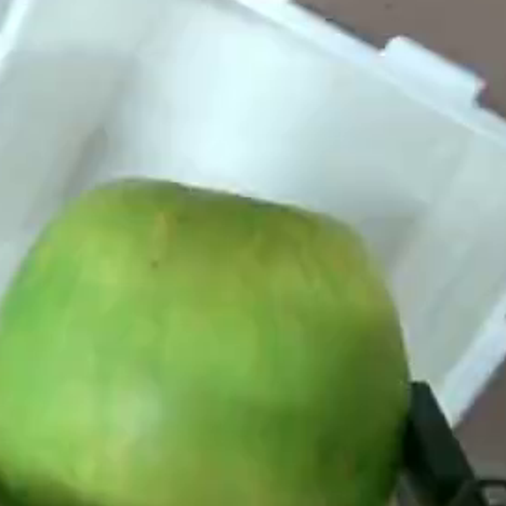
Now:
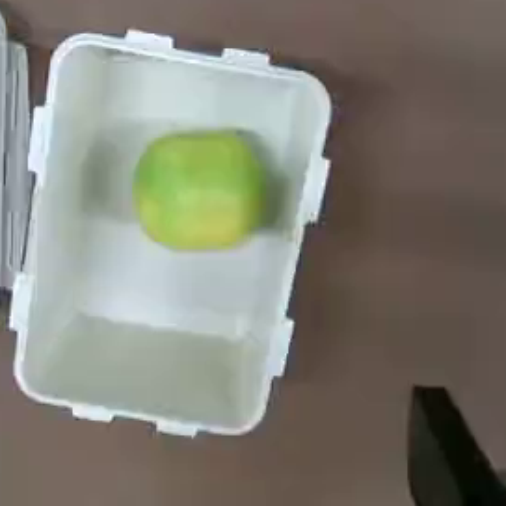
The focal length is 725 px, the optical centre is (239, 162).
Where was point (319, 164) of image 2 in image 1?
[499, 334]
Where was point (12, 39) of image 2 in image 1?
out of view
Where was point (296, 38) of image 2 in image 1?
[487, 62]
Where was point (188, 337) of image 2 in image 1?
hidden
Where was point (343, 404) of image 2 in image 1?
out of view
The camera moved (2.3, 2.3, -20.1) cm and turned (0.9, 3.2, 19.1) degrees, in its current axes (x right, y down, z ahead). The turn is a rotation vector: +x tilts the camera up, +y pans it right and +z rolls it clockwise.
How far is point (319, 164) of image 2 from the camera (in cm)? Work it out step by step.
In image 1: (499, 334)
Lens distortion: small
With the camera's turn undone = (499, 334) rotated by (-0.9, -3.2, -19.1) degrees = (498, 256)
Parallax in x = 498 - 319 = 179 px
Pixels from centre = 498 - 239 = 259 px
Depth = (focal length * move right - pixels from centre * move ahead) / parallax = (725 * 2.3 - 259 * (-20.1)) / 179 = (1667.5 - (-5205.9)) / 179 = 6873.4 / 179 = 38.4 cm
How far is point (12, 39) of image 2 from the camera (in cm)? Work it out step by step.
In image 1: out of view, so can't triangulate
Depth by eye: about 47.7 cm
